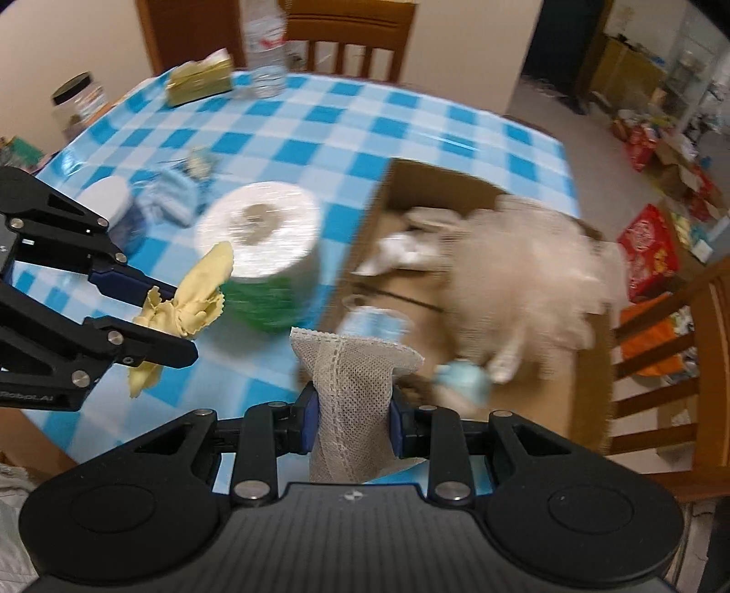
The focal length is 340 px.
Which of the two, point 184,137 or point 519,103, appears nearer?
point 184,137

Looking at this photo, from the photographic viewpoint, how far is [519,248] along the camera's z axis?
232mm

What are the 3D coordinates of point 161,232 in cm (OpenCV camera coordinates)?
(-24.2, -10.1, 36.9)

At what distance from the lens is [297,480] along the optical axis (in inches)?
10.09

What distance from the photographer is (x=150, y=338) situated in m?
0.127

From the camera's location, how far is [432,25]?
54.97 inches

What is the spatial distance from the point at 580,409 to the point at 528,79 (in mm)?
3502

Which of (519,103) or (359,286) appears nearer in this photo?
(359,286)

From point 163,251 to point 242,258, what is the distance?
0.193m

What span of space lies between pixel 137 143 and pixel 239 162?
9.70 inches

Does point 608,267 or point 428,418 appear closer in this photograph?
point 428,418

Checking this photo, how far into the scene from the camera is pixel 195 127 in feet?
1.566

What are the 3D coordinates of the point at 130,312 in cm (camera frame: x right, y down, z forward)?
(-24.8, -0.1, 31.8)

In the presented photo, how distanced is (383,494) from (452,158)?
1.632 feet

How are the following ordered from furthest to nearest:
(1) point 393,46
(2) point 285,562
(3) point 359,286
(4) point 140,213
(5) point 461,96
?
(5) point 461,96, (1) point 393,46, (4) point 140,213, (3) point 359,286, (2) point 285,562

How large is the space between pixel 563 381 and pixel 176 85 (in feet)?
2.531

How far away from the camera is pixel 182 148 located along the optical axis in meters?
0.447

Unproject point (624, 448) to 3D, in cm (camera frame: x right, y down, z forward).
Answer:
(50.0, 25.1, 44.2)

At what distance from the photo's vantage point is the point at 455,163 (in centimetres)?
44.9

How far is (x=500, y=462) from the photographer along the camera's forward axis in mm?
72

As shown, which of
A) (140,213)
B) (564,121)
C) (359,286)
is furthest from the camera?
(564,121)

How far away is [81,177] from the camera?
1.393 feet
